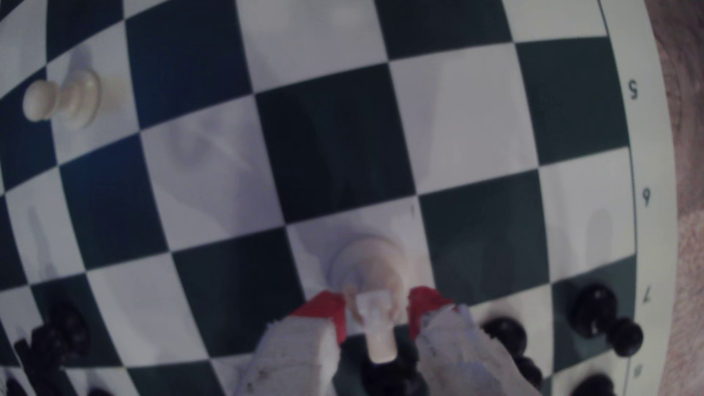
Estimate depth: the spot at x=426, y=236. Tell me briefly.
Along the camera's viewing axis, the spot at x=426, y=236 is 12.7 cm out.
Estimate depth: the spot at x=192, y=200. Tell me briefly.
Along the camera's viewing axis, the spot at x=192, y=200 is 12.1 cm out.
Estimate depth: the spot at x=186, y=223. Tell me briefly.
Along the camera's viewing axis, the spot at x=186, y=223 is 12.2 cm out.
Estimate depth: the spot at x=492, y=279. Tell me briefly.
Along the camera's viewing axis, the spot at x=492, y=279 is 13.1 cm out.
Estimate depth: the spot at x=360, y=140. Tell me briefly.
Along the camera's viewing axis, the spot at x=360, y=140 is 12.1 cm out.
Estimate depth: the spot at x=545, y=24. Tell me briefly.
Along the camera's viewing axis, the spot at x=545, y=24 is 11.7 cm out.
